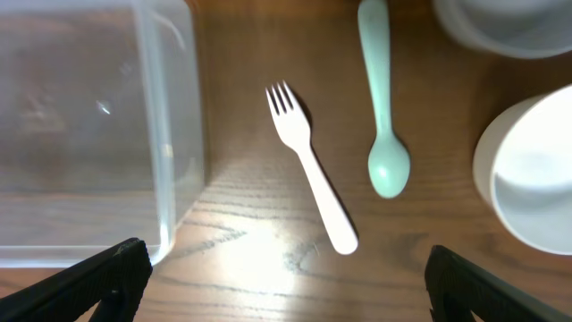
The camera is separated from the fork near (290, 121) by 23.1 cm.
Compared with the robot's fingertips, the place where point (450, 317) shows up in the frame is lower.
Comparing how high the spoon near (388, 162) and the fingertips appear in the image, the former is higher.
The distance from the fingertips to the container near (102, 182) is 23.6 cm.
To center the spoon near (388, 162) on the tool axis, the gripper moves 8.4 cm to the right and 2.8 cm down.
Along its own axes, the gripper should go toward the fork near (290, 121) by 0.5 cm to the right and 0.3 cm up.
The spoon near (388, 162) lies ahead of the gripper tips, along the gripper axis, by 14.2 cm.
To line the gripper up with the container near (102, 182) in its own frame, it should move 16.6 cm to the left and 5.6 cm down.
